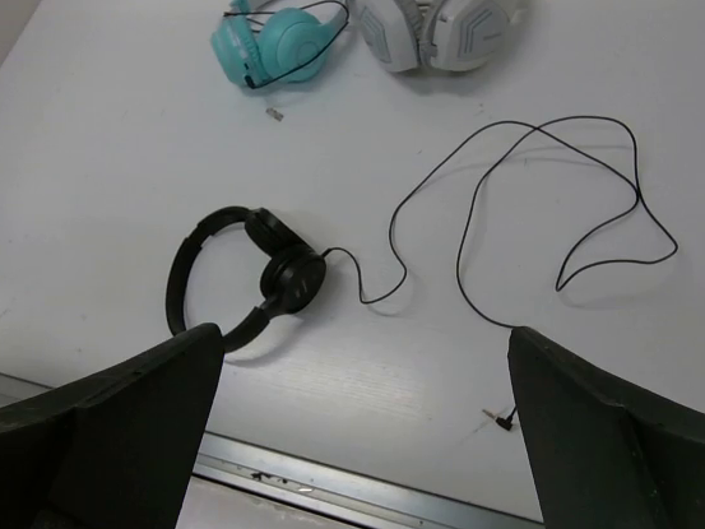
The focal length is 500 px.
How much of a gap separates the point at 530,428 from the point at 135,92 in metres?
0.76

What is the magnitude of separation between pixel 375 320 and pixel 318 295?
69mm

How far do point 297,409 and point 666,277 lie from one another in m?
0.36

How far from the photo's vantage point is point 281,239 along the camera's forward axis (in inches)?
19.59

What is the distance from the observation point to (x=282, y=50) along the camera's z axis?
23.44 inches

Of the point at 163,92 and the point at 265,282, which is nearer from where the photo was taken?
the point at 265,282

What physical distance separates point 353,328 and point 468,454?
6.32 inches

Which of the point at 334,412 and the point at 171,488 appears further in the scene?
the point at 334,412

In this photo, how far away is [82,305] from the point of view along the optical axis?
61.2 cm

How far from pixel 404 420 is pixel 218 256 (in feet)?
0.93

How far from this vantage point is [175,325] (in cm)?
54.5

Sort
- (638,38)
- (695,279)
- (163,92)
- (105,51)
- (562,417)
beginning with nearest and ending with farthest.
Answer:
(562,417)
(695,279)
(638,38)
(163,92)
(105,51)

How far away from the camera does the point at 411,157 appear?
561mm

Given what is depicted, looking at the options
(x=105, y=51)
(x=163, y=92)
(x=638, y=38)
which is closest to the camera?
(x=638, y=38)

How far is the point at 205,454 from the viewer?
49.6 cm

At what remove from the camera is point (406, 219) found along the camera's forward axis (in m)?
0.53

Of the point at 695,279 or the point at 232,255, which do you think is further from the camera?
the point at 232,255

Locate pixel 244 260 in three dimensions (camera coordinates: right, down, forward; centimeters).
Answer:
(-12.1, -0.4, 57.1)

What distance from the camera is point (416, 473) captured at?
0.43m

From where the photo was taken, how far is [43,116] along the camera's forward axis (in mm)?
772

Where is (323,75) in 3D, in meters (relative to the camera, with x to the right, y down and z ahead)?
(-0.037, -0.241, 0.646)

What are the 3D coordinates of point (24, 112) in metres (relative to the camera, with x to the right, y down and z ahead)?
(-0.498, -0.231, 0.789)

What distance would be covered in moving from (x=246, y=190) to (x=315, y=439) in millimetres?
302
